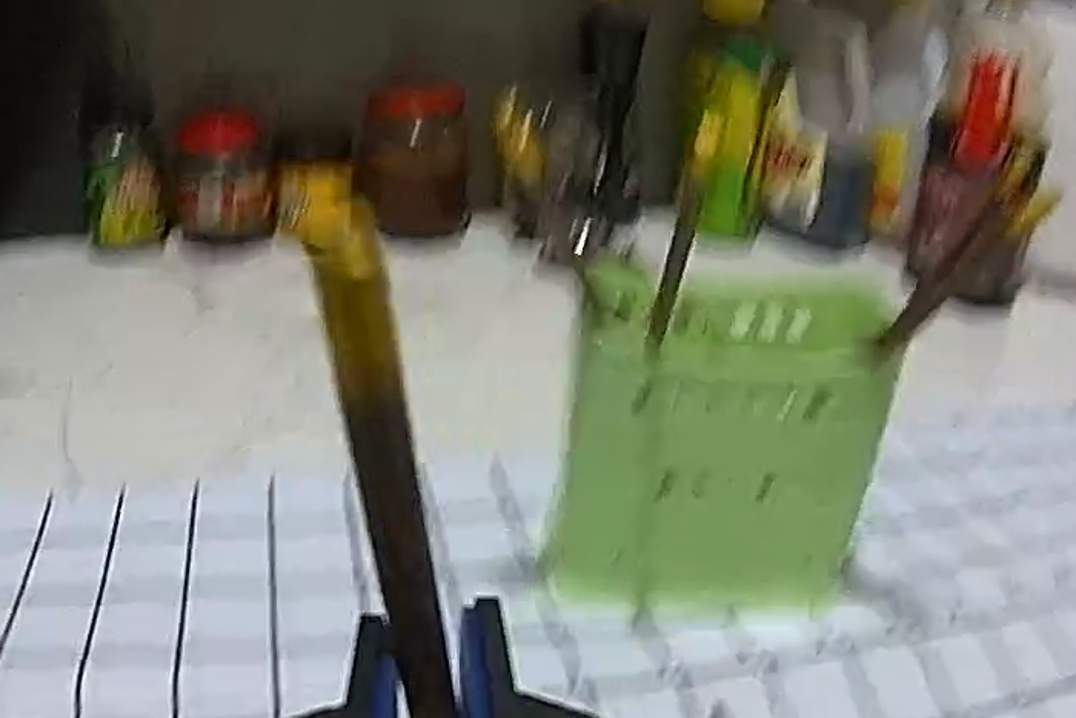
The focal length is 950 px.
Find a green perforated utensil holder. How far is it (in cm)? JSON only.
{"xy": [718, 466], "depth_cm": 37.2}
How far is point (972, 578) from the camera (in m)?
0.417
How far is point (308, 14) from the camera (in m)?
0.767
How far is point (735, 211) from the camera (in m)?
0.826
